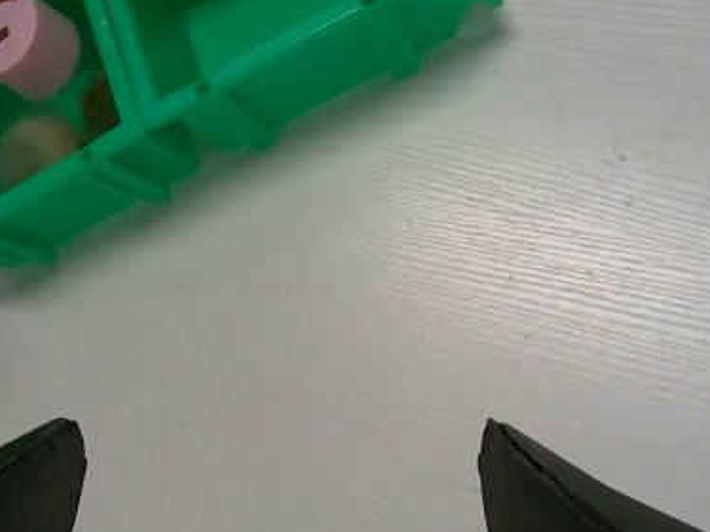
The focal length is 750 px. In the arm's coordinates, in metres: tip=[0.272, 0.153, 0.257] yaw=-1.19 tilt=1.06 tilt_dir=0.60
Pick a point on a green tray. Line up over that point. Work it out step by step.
Green tray: at (228, 10)
Going straight down, the gripper lands at: (476, 448)
Offset right in the picture ≈ -0.140 m
Offset up in the picture ≈ 0.259 m
Picture right, in the arm's axes = (cos(yaw), sin(yaw)) = (cos(-1.19), sin(-1.19)) = (0.372, -0.928)
Picture up, in the arm's axes = (-sin(yaw), cos(yaw)) = (0.928, 0.372)
Move = offset right × picture right + offset up × picture up = -0.140 × (0.372, -0.928) + 0.259 × (0.928, 0.372) = (0.188, 0.226) m
Target = tip + move = (0.272, 0.153) + (0.188, 0.226) = (0.460, 0.379) m
Length of the move = √(0.188² + 0.226²) = 0.294 m
Already lined up (within 0.02 m)? 0.294 ≥ 0.02, so no
